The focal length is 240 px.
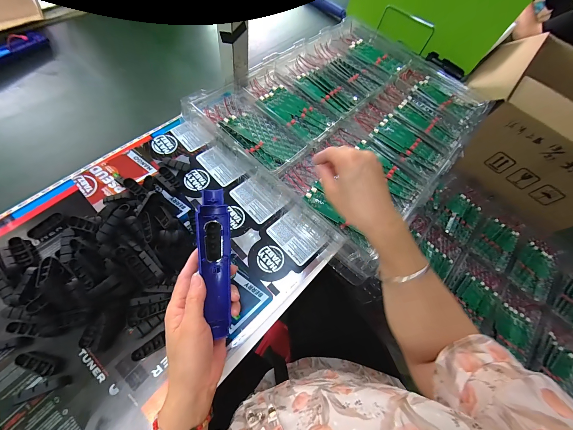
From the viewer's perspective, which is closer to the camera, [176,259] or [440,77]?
[176,259]

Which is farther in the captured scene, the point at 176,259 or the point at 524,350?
the point at 524,350

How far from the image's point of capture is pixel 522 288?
58.4 centimetres

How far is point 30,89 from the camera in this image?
493 millimetres

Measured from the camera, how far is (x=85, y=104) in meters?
0.537

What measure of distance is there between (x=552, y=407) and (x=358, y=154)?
26.5 centimetres

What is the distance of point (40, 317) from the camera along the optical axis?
0.995 feet

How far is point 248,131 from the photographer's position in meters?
0.445

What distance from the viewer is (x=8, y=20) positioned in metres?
0.525

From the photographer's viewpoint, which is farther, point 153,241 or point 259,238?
point 259,238

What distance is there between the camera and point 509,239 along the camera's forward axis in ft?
2.094

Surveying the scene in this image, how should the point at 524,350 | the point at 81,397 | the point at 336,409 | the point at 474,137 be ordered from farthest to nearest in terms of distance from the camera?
the point at 474,137 > the point at 524,350 > the point at 81,397 > the point at 336,409

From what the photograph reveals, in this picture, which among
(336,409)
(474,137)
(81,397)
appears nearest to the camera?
(336,409)

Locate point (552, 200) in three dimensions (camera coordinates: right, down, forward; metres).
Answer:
(0.700, -0.038, 0.634)

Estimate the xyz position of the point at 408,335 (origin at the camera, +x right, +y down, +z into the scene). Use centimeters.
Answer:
(15.0, 14.9, 29.7)

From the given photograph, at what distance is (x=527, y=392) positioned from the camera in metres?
0.189

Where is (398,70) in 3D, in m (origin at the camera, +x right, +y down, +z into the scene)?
(0.282, -0.365, 0.608)

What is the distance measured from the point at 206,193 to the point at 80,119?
45.4 centimetres

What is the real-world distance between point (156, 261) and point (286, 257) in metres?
0.187

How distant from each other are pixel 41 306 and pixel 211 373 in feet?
0.773

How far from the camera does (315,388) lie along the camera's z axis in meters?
0.252

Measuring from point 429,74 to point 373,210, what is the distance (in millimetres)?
577

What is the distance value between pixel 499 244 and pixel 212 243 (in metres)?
0.715
